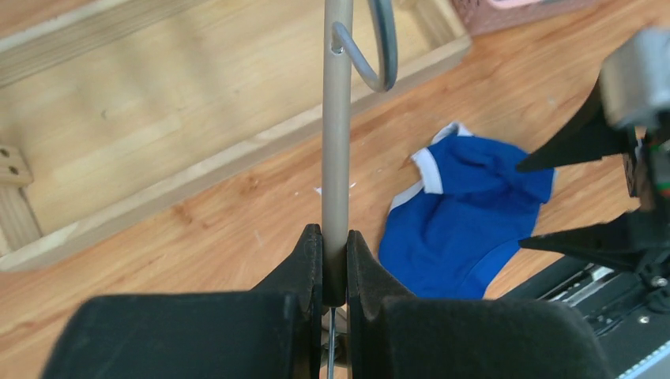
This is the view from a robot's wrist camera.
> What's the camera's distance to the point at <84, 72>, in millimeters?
around 415 millimeters
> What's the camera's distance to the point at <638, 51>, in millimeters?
around 155 millimeters
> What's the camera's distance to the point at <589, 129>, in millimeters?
around 244 millimeters
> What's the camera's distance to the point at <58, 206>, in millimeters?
around 393 millimeters
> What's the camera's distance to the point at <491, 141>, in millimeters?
around 379 millimeters
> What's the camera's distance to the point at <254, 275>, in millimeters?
around 404 millimeters
